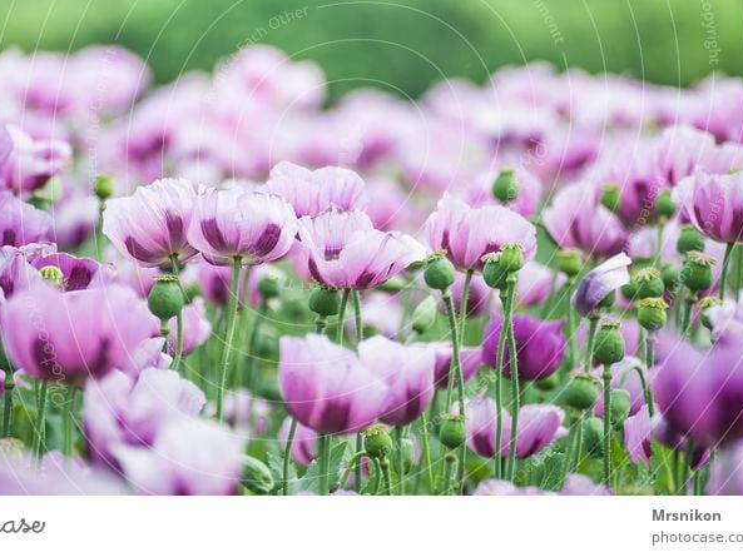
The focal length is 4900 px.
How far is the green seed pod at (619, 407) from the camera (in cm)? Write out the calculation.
Edge pixels: (618, 388), (618, 425)
Real size ≈ 2.8 cm
Size in pixels = 425 - 388 = 37 px
Distance = focal length × real size / size in pixels = 4900 × 2.8 / 37 = 370.8 cm
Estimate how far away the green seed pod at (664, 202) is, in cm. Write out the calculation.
Edge pixels: (664, 188), (664, 219)
Real size ≈ 2.4 cm
Size in pixels = 219 - 188 = 31 px
Distance = focal length × real size / size in pixels = 4900 × 2.4 / 31 = 379.4 cm
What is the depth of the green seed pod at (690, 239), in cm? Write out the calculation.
Edge pixels: (686, 224), (686, 253)
Real size ≈ 2.3 cm
Size in pixels = 253 - 224 = 29 px
Distance = focal length × real size / size in pixels = 4900 × 2.3 / 29 = 388.6 cm
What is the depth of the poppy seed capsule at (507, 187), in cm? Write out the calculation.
Edge pixels: (505, 169), (505, 204)
Real size ≈ 2.8 cm
Size in pixels = 204 - 169 = 35 px
Distance = focal length × real size / size in pixels = 4900 × 2.8 / 35 = 392.0 cm
